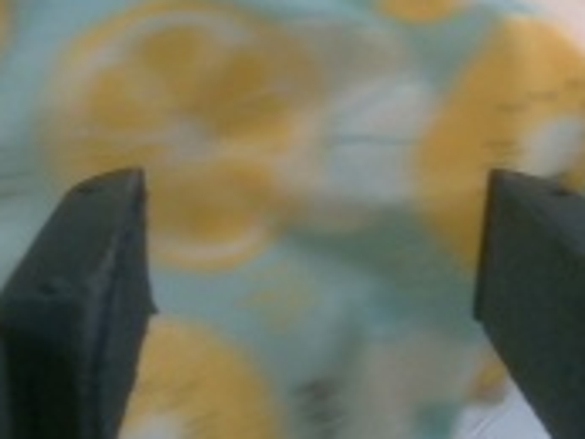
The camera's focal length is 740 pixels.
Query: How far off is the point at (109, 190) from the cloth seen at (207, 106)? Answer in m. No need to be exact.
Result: 0.10
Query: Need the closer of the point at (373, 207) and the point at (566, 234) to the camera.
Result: point at (566, 234)
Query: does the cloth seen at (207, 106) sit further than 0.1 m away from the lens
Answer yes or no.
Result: yes
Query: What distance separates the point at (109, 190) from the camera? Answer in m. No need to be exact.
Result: 0.09
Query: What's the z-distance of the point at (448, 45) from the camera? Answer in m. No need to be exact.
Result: 0.18
